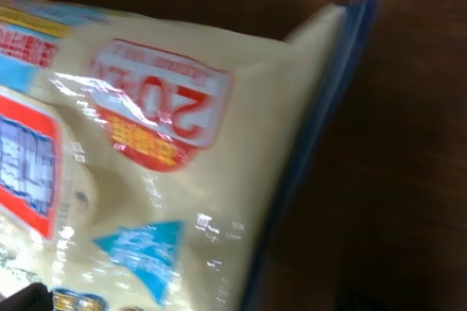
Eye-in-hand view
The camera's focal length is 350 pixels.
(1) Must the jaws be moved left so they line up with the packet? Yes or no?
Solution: Yes
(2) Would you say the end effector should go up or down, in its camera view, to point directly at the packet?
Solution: Up
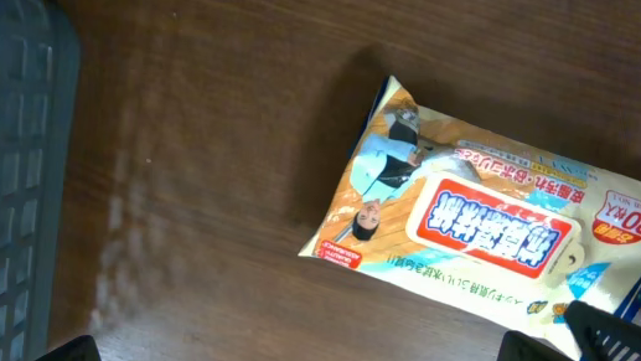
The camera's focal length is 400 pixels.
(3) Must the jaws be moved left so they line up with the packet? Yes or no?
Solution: No
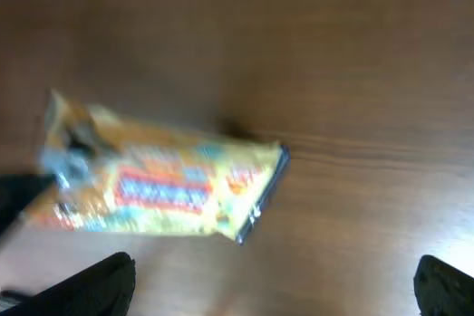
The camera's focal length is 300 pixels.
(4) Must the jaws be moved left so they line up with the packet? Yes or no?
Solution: Yes
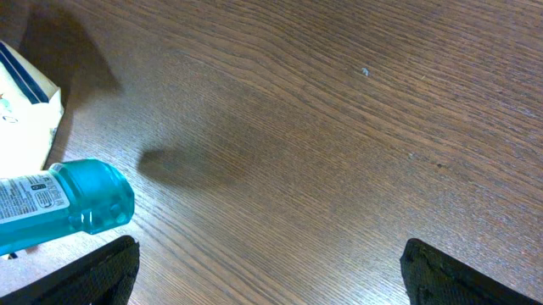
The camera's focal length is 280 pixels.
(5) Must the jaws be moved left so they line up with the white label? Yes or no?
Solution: Yes
